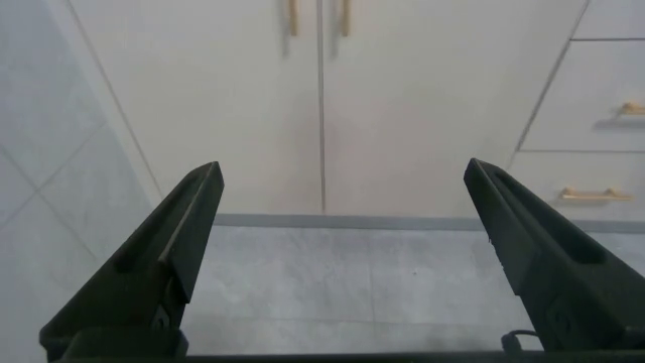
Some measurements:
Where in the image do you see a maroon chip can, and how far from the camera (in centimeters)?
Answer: no maroon chip can visible
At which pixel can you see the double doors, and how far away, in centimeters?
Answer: 323,101, 61.5 cm
